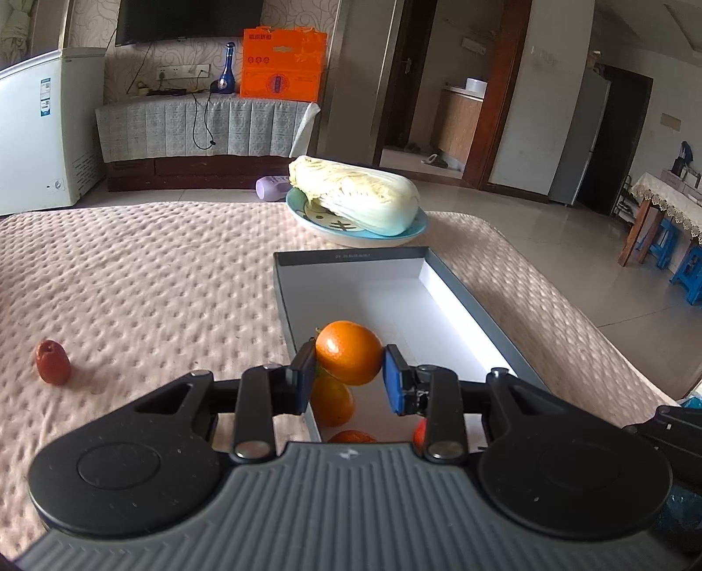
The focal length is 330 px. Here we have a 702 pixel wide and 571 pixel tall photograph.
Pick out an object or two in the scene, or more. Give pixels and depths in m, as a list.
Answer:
- grey shallow box [465,303]: 0.303 m
- round orange [349,358]: 0.134 m

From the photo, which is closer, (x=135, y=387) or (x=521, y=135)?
(x=135, y=387)

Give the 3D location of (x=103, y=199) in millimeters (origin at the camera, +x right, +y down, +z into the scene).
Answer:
(-1357, -419, 1390)

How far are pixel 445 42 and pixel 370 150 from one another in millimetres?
1932

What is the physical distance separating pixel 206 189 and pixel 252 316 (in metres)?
1.566

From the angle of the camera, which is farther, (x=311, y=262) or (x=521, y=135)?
(x=521, y=135)

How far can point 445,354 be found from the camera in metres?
0.285

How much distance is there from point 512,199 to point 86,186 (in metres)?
3.201

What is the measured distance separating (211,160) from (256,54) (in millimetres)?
602

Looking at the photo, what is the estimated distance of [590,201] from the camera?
3090 millimetres

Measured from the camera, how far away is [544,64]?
74.28 inches

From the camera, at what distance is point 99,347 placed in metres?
0.218

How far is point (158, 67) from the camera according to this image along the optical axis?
1456mm

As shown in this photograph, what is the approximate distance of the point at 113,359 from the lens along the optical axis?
0.214m

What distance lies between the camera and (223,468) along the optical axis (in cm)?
5.4

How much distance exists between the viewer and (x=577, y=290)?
4.990 feet

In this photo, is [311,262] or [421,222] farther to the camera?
[421,222]

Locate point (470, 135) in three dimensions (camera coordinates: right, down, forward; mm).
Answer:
(1121, -1307, 2713)
